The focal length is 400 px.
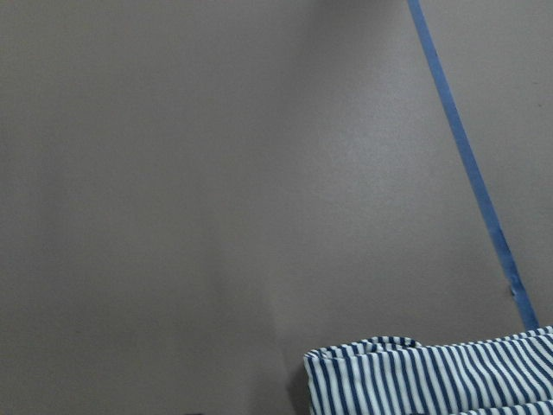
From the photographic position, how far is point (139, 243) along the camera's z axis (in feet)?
0.81

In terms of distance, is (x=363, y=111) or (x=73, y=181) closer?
(x=73, y=181)

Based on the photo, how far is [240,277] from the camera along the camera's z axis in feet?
0.80

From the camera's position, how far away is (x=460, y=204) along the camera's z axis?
27.4cm

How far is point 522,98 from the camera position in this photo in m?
0.31

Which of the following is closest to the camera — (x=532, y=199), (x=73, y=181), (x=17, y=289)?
(x=17, y=289)

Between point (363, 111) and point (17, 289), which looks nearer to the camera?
point (17, 289)

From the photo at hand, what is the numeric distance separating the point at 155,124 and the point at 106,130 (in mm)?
33

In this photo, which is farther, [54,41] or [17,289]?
[54,41]

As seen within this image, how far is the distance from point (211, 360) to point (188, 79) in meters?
0.20

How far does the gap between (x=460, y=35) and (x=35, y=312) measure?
36.7cm

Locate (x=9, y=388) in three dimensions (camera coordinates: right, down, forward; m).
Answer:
(-0.144, 0.096, 0.214)

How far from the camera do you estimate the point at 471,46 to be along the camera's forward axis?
1.076ft

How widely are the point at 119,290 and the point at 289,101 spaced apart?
17.2 cm

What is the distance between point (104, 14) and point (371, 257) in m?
0.27

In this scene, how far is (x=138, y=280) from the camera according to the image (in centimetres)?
23.9

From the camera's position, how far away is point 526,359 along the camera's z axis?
0.23 meters

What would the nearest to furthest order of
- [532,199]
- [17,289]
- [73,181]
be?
[17,289]
[73,181]
[532,199]

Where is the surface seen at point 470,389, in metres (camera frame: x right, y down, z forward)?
(0.106, 0.098, 0.219)

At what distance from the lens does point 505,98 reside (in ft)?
1.02

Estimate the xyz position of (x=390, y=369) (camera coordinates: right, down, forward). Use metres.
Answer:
(0.061, 0.086, 0.216)

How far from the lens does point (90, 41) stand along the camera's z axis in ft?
0.99

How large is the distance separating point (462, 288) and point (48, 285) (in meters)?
0.25
